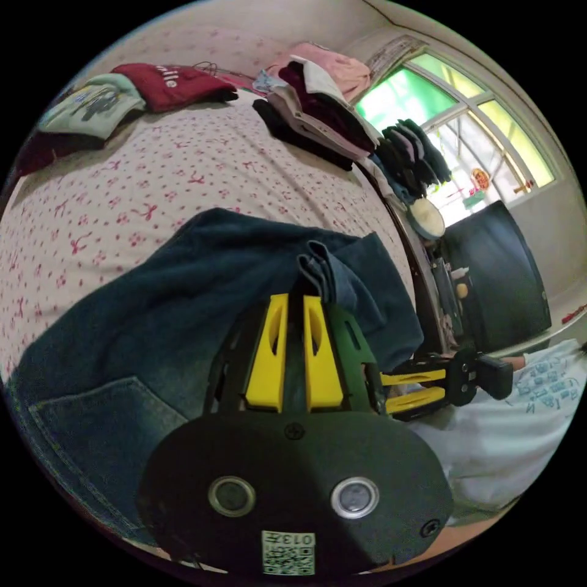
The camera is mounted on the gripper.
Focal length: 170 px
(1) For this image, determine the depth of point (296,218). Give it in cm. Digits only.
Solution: 31.9
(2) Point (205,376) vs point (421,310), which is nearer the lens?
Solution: point (205,376)
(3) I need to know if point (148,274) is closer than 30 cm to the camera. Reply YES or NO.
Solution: YES.
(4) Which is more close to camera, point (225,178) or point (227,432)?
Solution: point (227,432)
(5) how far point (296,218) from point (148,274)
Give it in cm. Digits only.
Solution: 27.3
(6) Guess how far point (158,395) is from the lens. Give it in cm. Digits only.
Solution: 11.7
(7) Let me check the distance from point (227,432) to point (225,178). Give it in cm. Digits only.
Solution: 34.7
